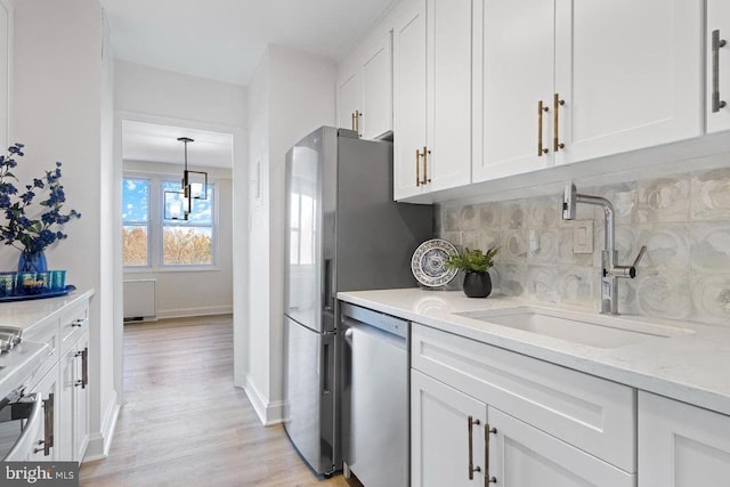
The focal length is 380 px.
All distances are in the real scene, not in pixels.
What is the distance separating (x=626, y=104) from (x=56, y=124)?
2.60 meters

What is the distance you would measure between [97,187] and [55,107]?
45 cm

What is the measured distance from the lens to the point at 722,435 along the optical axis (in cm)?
63

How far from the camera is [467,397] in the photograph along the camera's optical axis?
1188mm

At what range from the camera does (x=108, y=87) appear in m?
2.53

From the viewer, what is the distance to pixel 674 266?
1.24 m

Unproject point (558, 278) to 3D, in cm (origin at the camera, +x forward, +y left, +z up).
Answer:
(162, -82, -15)

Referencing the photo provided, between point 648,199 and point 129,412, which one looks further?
point 129,412

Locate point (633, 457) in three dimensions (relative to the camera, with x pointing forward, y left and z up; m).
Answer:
(0.76, -0.53, -0.42)

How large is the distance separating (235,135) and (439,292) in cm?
226

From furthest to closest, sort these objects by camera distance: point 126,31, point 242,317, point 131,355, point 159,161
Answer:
point 159,161
point 131,355
point 242,317
point 126,31

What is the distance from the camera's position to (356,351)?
6.11ft

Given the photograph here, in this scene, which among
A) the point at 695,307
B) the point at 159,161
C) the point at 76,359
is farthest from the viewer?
the point at 159,161

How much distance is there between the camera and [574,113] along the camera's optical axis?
3.94ft

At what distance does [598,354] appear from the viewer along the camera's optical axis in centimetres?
85

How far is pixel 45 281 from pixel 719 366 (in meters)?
2.44

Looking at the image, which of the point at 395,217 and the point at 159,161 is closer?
the point at 395,217

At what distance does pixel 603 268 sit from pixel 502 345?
0.59 metres

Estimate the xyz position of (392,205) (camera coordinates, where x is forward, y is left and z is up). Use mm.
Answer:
(2186, -160, 215)

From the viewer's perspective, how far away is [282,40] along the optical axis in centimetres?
259

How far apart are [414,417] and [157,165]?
6.13 metres

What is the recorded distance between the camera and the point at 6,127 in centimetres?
191

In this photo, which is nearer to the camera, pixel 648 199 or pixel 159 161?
pixel 648 199
